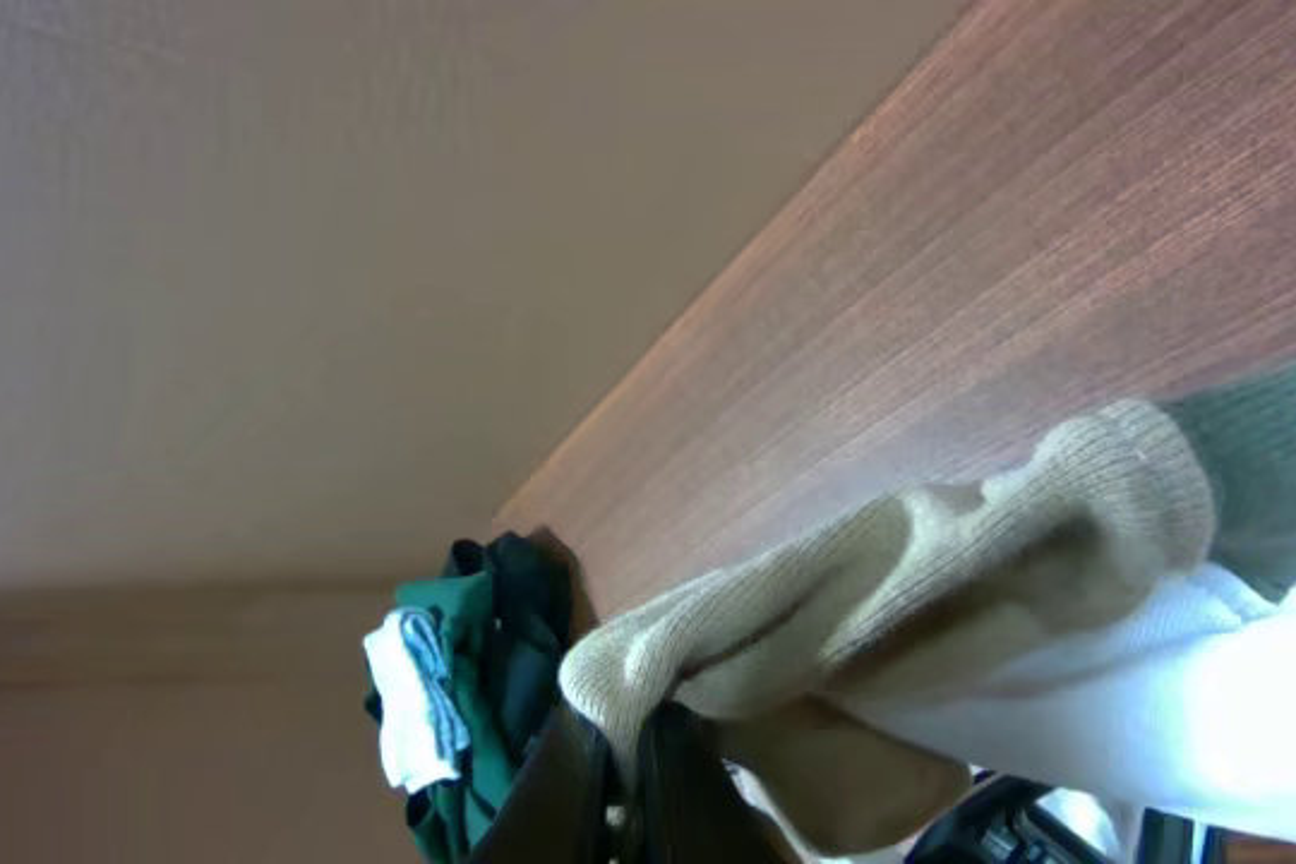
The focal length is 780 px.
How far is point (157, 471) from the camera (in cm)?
66.5
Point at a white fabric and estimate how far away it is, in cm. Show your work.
Position in the image: (423, 742)
Edge pixels: (402, 611), (431, 784)
Span in pixels = sqrt((431 - 402)^2 + (784 - 611)^2) = 175 px
True span ≈ 14.2 cm
Distance = focal length * true span / span in pixels = 780 * 14.2 / 175 = 63.3 cm
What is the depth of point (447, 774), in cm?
62.7
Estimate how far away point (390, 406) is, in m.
0.629
